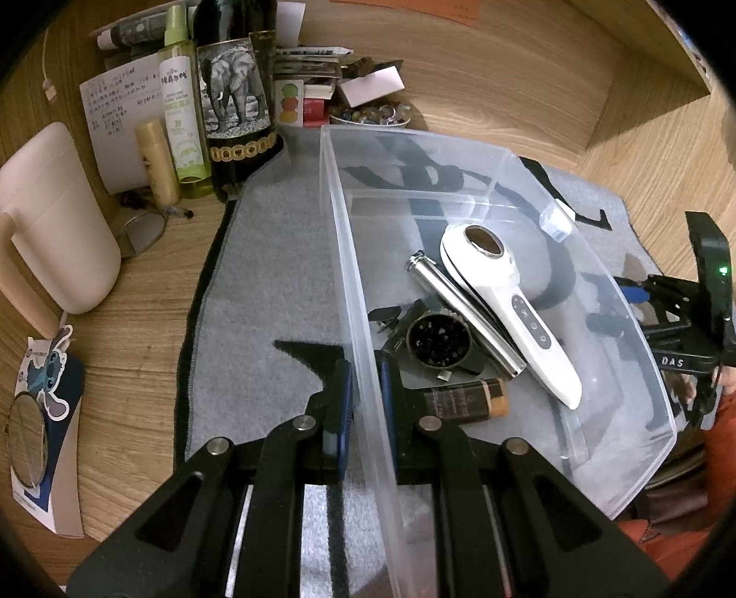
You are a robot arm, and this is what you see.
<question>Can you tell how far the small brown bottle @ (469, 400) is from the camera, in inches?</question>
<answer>5.3 inches</answer>
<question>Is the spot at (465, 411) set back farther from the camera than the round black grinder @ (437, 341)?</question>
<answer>no</answer>
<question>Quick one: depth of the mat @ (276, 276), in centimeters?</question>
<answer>18.6 centimeters</answer>
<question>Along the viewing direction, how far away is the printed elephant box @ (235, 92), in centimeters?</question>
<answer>15.6 centimeters</answer>
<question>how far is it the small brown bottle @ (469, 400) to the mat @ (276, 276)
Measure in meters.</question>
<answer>0.144 meters</answer>
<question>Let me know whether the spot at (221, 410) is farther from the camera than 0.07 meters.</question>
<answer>yes</answer>
